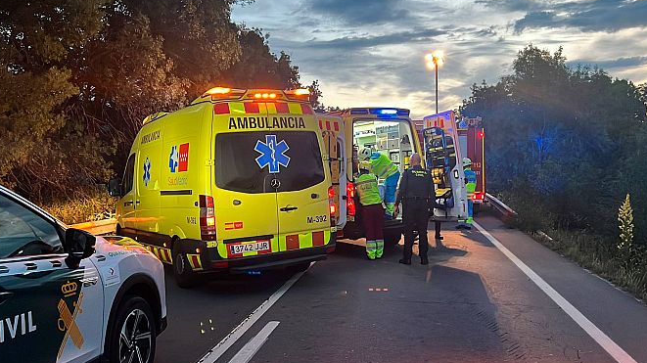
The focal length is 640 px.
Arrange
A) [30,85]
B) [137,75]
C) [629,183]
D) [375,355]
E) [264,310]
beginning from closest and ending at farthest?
[375,355] → [264,310] → [30,85] → [137,75] → [629,183]

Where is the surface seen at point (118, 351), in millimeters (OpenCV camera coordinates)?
(-1386, 1154, 4302)

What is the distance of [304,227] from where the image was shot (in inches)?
328

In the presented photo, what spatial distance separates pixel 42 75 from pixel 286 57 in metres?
26.2

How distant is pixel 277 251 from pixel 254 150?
1.32m

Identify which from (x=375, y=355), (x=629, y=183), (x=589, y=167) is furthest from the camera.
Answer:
(x=589, y=167)

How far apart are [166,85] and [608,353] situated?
1340 centimetres

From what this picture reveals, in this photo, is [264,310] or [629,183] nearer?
[264,310]

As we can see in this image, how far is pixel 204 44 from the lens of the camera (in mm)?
17891

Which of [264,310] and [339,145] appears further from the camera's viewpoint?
[339,145]

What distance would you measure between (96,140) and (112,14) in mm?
3348

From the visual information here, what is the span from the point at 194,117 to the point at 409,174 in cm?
395

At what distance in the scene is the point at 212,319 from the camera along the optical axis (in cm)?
676

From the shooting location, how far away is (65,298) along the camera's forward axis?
368 centimetres

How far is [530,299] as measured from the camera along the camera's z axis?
769cm

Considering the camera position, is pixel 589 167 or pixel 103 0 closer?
pixel 103 0

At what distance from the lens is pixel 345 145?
35.6 ft

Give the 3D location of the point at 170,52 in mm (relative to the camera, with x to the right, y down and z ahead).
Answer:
(-4323, -3658, 17977)

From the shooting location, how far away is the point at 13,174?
14487 mm

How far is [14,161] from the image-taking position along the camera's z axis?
12.7 m

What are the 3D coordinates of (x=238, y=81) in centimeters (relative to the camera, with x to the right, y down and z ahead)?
(-373, -438, 2786)

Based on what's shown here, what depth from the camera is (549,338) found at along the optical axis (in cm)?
601

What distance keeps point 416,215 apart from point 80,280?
7.14m
